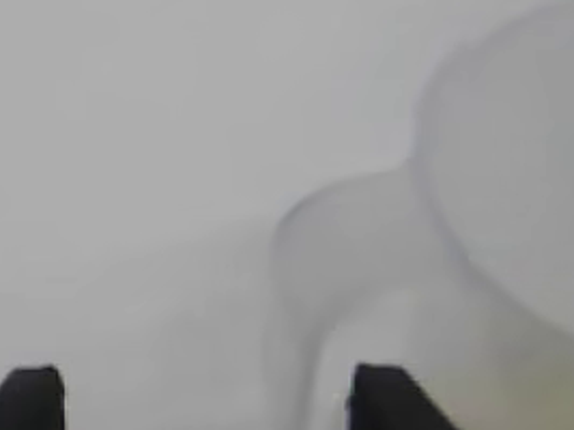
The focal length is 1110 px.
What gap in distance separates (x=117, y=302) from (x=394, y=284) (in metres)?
0.055

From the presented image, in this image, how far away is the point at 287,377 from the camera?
0.678 feet

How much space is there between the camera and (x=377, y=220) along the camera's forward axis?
9.41 inches

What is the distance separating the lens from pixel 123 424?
198 mm

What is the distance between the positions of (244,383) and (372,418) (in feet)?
0.320

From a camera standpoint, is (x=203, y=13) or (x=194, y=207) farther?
(x=203, y=13)

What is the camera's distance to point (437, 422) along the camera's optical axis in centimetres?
10.8

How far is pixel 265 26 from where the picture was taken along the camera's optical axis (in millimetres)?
295

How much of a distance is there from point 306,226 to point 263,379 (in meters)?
0.042

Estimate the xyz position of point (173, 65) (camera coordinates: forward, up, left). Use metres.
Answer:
(0.280, 0.038, 0.029)

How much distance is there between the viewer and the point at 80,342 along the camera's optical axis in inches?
8.34

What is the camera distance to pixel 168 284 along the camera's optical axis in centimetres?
22.3

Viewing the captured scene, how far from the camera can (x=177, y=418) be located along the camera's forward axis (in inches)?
7.83

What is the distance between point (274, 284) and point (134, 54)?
9.0cm

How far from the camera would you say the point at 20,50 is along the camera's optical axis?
0.934 ft

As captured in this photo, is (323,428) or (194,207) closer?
(323,428)

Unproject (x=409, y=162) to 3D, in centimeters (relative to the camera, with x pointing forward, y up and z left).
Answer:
(25.3, 1.2, -2.8)

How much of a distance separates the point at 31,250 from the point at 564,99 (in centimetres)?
13.1

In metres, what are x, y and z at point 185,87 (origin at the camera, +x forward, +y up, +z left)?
(0.274, 0.032, 0.025)

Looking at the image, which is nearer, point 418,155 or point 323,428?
point 323,428

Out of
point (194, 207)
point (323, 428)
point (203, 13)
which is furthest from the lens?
point (203, 13)

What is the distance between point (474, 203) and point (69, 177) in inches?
3.51

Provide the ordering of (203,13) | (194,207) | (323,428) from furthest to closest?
(203,13)
(194,207)
(323,428)
